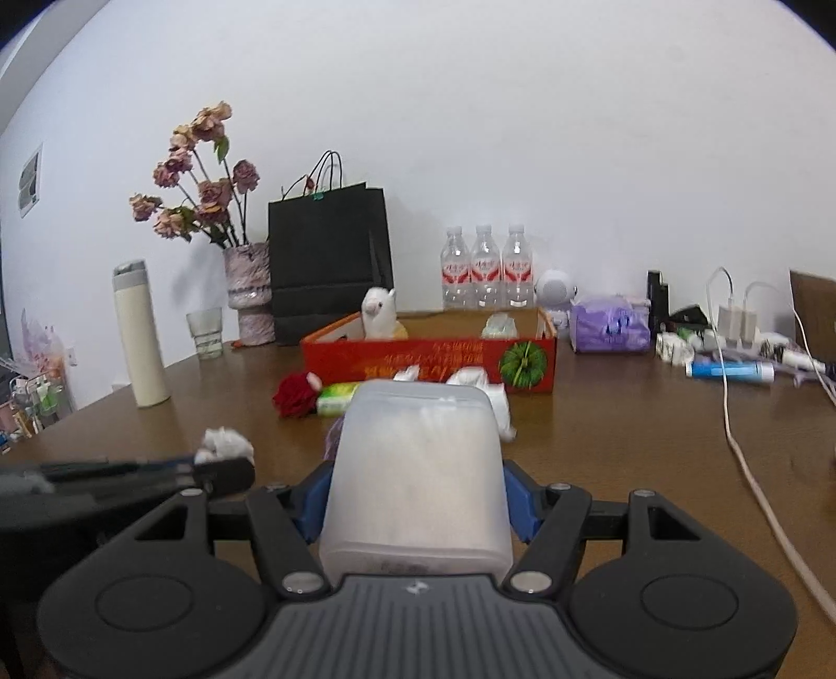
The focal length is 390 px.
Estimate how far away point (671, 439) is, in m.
0.311
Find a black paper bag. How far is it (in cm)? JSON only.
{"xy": [329, 239], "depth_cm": 72.7}
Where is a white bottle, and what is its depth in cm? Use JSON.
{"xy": [135, 314], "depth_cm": 45.8}
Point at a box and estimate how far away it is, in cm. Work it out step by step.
Pixel: (445, 342)
Edge pixels: (302, 350), (556, 350)
Span in the image = 556 - 302 = 254 px
Actual span ~ 31.4 cm
Depth = focal length * actual span / span in the image = 390 * 31.4 / 254 = 48.2 cm
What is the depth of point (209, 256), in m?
0.927
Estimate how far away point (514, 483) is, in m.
0.114
